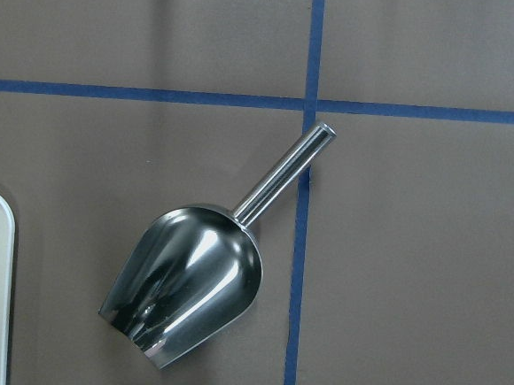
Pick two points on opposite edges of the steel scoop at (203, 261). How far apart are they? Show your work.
Actual size ≈ 23.2 cm
Edges: (131, 339), (329, 127)
Size in the image = √((329 - 131)² + (339 - 127)²) = 290 px
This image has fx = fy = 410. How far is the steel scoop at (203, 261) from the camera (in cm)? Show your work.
Distance = focal length × actual size / size in the image = 410 × 23.2 / 290 = 32.8 cm
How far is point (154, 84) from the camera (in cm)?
34.7
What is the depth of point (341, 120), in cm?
34.3
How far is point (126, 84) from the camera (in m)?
0.347
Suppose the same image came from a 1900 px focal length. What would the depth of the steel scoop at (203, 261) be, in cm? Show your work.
Distance = focal length × actual size / size in the image = 1900 × 23.2 / 290 = 152.0 cm
